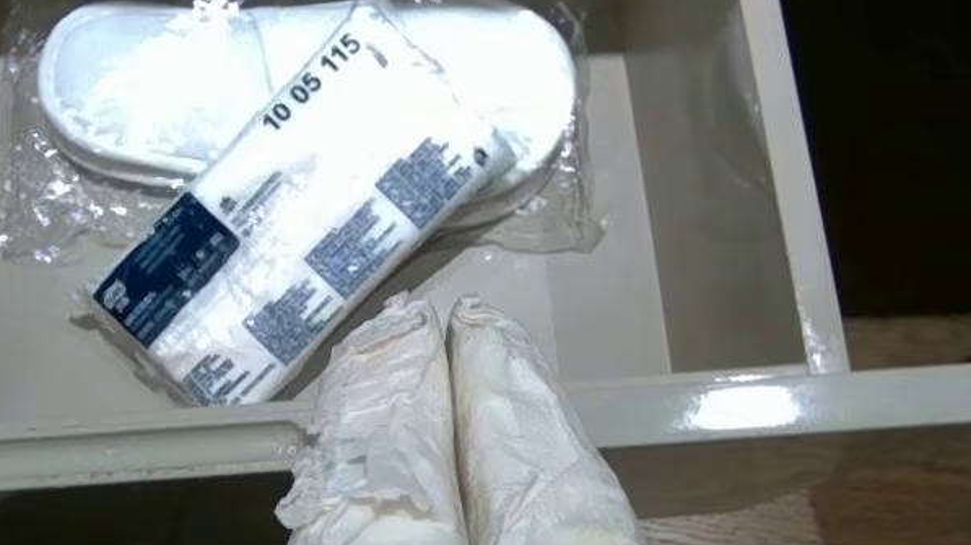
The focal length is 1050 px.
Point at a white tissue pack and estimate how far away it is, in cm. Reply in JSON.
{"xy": [366, 153], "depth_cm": 48.4}
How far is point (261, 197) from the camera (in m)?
0.490
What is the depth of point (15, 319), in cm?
54.2
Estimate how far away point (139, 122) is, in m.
0.534
